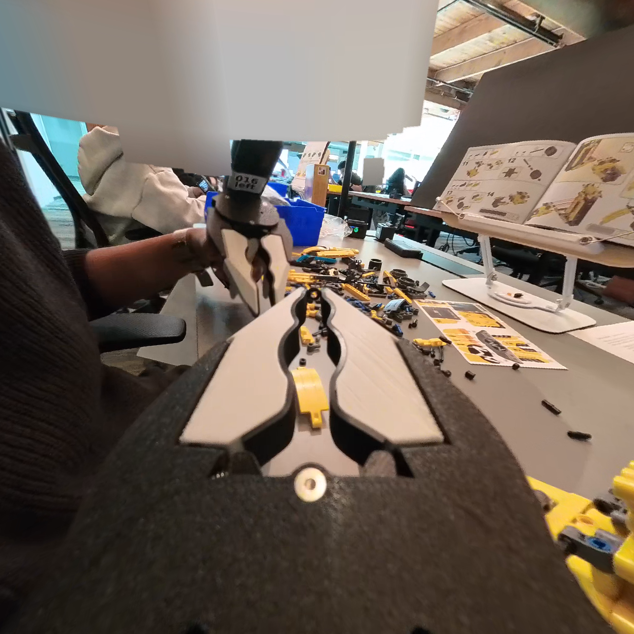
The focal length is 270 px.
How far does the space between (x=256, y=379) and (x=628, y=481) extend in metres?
0.137

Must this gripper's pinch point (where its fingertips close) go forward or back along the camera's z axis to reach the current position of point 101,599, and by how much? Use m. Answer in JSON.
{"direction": "back", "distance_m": 0.114}

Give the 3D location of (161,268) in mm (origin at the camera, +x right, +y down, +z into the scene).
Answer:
(-212, -66, 361)

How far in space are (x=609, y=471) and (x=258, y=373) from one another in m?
0.293

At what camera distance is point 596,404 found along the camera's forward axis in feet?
0.903

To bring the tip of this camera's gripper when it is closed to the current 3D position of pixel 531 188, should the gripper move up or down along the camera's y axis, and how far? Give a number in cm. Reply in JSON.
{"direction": "up", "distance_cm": 18.7}

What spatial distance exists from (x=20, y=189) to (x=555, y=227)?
1.938 ft

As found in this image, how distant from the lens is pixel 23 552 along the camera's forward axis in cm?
14.0

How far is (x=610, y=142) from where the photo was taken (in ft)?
1.138

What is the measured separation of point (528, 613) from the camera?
0.038m

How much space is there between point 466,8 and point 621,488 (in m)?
6.389

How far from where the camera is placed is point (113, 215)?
956mm

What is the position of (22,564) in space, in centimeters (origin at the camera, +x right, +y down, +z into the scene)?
(-15.1, 12.7, 13.7)

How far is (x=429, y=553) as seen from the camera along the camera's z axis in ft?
0.143

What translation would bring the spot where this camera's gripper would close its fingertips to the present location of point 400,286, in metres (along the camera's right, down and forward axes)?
(0.163, -0.046, 0.365)

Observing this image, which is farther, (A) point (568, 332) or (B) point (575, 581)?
(A) point (568, 332)

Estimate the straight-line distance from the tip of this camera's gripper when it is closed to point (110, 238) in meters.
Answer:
1.190

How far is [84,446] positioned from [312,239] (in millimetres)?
651

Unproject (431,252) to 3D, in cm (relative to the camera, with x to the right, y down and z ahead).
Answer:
(37.0, -21.0, 86.3)

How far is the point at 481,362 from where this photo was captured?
322mm

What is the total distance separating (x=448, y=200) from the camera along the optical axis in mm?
538

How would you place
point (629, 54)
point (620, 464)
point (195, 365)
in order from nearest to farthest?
point (195, 365), point (620, 464), point (629, 54)

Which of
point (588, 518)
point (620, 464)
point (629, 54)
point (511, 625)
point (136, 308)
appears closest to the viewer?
point (511, 625)

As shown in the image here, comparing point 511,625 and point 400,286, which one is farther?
point 400,286

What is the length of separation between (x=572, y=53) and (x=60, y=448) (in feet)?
2.609

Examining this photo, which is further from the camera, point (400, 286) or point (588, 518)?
point (400, 286)

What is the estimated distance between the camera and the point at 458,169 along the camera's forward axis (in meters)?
0.539
